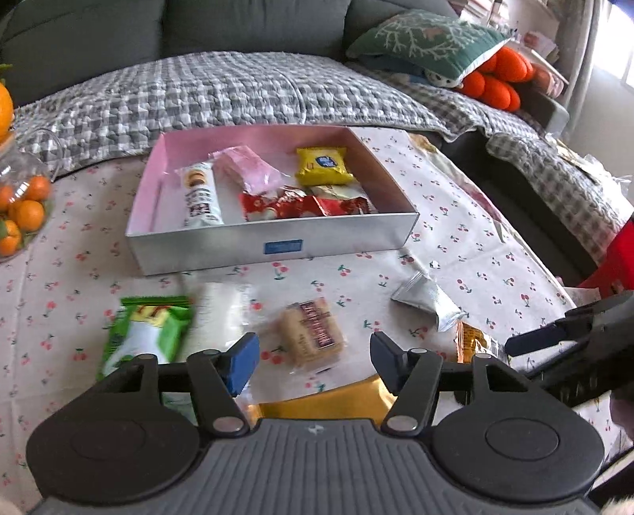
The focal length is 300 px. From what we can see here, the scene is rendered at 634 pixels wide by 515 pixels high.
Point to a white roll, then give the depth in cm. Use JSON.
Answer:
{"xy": [222, 309], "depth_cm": 18.4}

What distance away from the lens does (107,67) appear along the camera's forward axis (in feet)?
1.64

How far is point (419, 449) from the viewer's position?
50mm

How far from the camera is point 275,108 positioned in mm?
382

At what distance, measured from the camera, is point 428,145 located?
18.55 inches

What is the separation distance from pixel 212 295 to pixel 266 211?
0.300 feet

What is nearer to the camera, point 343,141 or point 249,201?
point 249,201

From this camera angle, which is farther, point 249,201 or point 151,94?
point 151,94

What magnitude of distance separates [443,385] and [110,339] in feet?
0.58

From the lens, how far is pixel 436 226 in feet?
1.04

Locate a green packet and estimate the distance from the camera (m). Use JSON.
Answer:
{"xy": [147, 333], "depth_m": 0.148}

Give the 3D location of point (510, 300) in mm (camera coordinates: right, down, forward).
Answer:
(204, 32, 258)

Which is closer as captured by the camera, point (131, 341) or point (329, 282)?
point (131, 341)

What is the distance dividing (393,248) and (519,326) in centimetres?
15.4

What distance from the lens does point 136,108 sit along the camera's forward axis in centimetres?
31.0

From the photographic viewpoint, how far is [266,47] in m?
0.66

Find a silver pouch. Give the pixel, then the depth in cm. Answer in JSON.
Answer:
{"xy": [428, 303], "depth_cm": 22.3}

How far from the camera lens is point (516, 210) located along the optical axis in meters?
0.55

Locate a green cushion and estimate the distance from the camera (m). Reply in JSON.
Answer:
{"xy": [428, 44], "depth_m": 0.554}

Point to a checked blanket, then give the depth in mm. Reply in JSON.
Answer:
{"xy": [238, 95], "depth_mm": 368}

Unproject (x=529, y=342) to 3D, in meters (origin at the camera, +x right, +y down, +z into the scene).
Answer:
(0.178, 0.061, 0.191)

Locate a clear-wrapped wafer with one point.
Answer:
(311,337)

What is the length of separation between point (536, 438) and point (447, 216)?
331 mm
